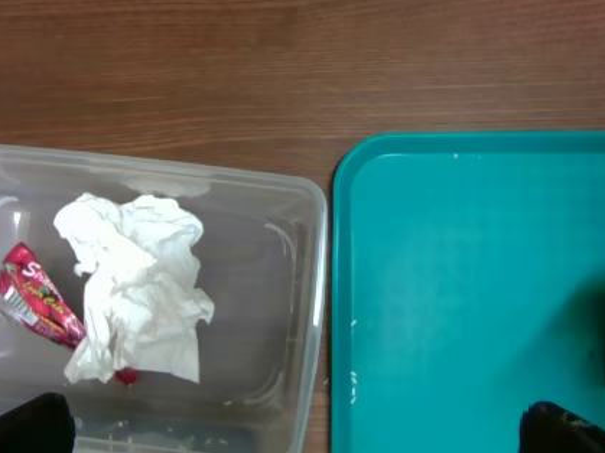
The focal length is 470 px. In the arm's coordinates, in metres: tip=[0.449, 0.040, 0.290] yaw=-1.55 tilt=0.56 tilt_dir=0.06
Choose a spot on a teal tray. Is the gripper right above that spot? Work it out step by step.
Teal tray: pixel (485, 217)
Spot straight below the gripper: (305, 341)
Error right in the image ≈ 0.148 m
Error up in the image ≈ 0.094 m
Image right, in the arm's axes = (cos(yaw), sin(yaw)) = (cos(-1.55), sin(-1.55)) = (0.021, -1.000)
Image up, in the arm's axes = (-sin(yaw), cos(yaw)) = (1.000, 0.021)
Move = error right · image right + error up · image up = 0.148 · (0.021, -1.000) + 0.094 · (1.000, 0.021) = (0.097, -0.146) m
Target = tip + move = (0.449, 0.040) + (0.097, -0.146) = (0.546, -0.106) m
Length of the move = √(0.097² + (-0.146)²) = 0.175 m
Lined up (within 0.02 m)? 0.175 ≥ 0.02, so no
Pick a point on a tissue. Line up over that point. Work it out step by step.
Tissue: pixel (132, 238)
Spot straight below the gripper: (305, 341)
Error right in the image ≈ -0.131 m
Error up in the image ≈ 0.070 m
Image right, in the arm's axes = (cos(yaw), sin(yaw)) = (cos(-1.55), sin(-1.55)) = (0.021, -1.000)
Image up, in the arm's axes = (-sin(yaw), cos(yaw)) = (1.000, 0.021)
Move = error right · image right + error up · image up = -0.131 · (0.021, -1.000) + 0.070 · (1.000, 0.021) = (0.067, 0.132) m
Target = tip + move = (0.449, 0.040) + (0.067, 0.132) = (0.516, 0.172) m
Length of the move = √(0.067² + 0.132²) = 0.148 m
Lined up already (within 0.02 m)? 0.148 ≥ 0.02, so no
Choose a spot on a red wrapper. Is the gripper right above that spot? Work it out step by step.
Red wrapper: pixel (29, 303)
Spot straight below the gripper: (305, 341)
Error right in the image ≈ -0.209 m
Error up in the image ≈ 0.020 m
Image right, in the arm's axes = (cos(yaw), sin(yaw)) = (cos(-1.55), sin(-1.55)) = (0.021, -1.000)
Image up, in the arm's axes = (-sin(yaw), cos(yaw)) = (1.000, 0.021)
Move = error right · image right + error up · image up = -0.209 · (0.021, -1.000) + 0.020 · (1.000, 0.021) = (0.016, 0.209) m
Target = tip + move = (0.449, 0.040) + (0.016, 0.209) = (0.465, 0.249) m
Length of the move = √(0.016² + 0.209²) = 0.210 m
Lined up (within 0.02 m)? 0.210 ≥ 0.02, so no
